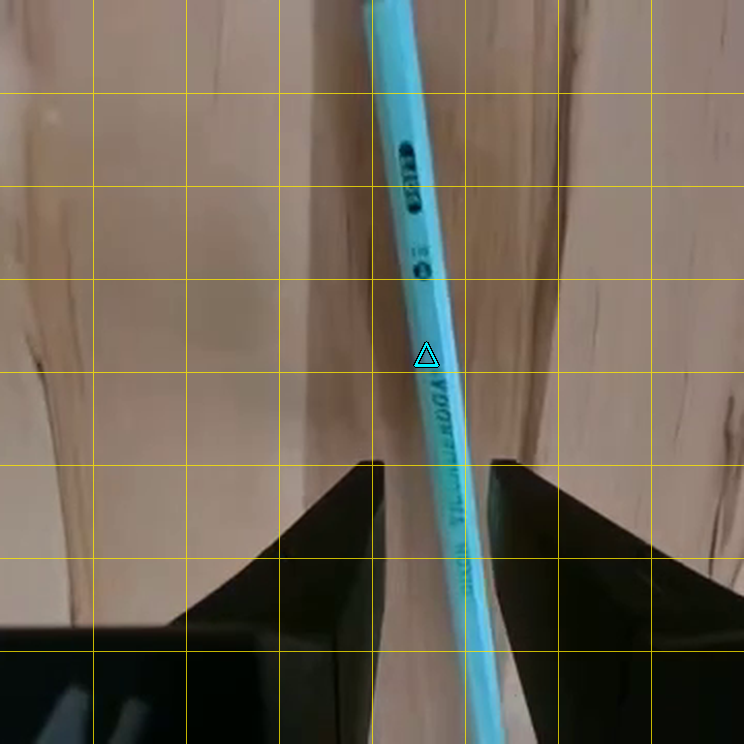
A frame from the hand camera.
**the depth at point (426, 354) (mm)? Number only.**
117

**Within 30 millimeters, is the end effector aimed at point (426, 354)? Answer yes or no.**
yes

